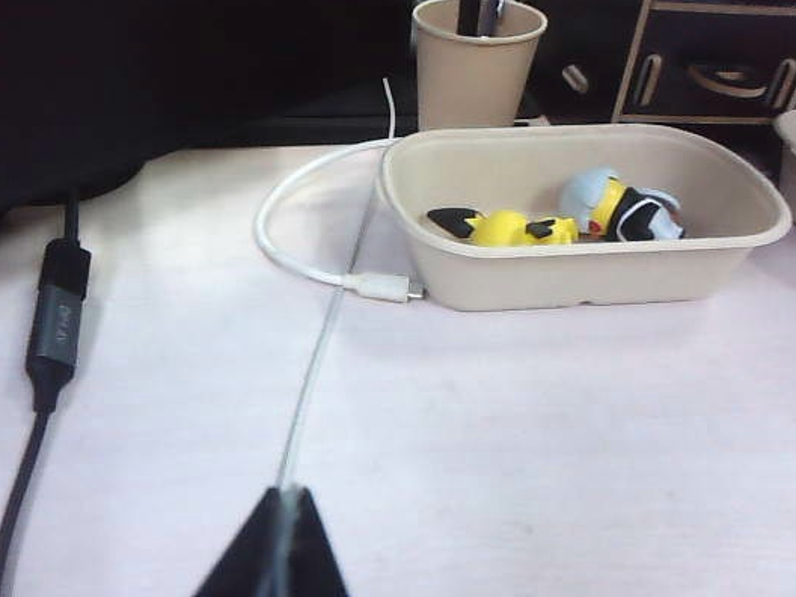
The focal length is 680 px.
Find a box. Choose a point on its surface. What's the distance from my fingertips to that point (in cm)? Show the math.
Where the fingertips would meet: pixel (291, 511), depth ≈ 9.5 cm
Box: pixel (487, 171), depth ≈ 38.5 cm
Forward = object depth - fingertip depth = 38.5 - 9.5 = 29.0 cm
Right of the fingertips ≈ 8.2 cm
Down from the fingertips ≈ -7.5 cm
Total distance = sqrt(forward^2 + right^2 + down^2) = sqrt(29.0^2 + 8.2^2 + (-7.5)^2) = 31.1 cm
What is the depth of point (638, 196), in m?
0.35
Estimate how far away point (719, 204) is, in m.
0.35
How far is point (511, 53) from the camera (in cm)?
37.1
